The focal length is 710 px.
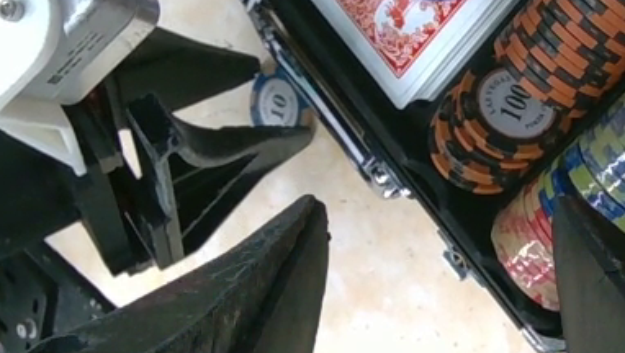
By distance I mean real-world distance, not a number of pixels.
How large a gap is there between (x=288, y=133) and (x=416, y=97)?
0.079 metres

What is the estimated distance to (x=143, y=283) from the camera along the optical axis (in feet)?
1.511

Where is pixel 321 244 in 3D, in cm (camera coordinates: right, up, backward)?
(0.3, -1.4, -14.8)

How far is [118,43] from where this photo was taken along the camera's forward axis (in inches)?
8.12

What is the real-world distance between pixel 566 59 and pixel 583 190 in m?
0.040

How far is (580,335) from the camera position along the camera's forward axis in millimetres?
113

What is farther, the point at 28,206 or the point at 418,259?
the point at 418,259

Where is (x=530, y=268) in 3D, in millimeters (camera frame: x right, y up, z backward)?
(70, -30, -223)

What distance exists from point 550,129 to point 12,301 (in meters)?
0.436

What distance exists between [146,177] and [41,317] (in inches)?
11.84

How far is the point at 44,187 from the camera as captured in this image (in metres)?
0.256

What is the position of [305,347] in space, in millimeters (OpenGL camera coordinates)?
(0, -30, -132)

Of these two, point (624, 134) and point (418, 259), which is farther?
point (418, 259)

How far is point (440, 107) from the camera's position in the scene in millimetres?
250

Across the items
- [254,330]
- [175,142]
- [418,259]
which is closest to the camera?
[254,330]

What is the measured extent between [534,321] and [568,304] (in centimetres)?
11.8

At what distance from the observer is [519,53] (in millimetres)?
213

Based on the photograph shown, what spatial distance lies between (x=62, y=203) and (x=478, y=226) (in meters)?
0.141

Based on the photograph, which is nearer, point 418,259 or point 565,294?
point 565,294

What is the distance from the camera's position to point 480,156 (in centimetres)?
23.6

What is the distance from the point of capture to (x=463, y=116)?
0.235 m

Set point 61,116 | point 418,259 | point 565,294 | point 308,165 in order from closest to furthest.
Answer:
1. point 565,294
2. point 61,116
3. point 418,259
4. point 308,165

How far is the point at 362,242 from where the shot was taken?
33.4cm
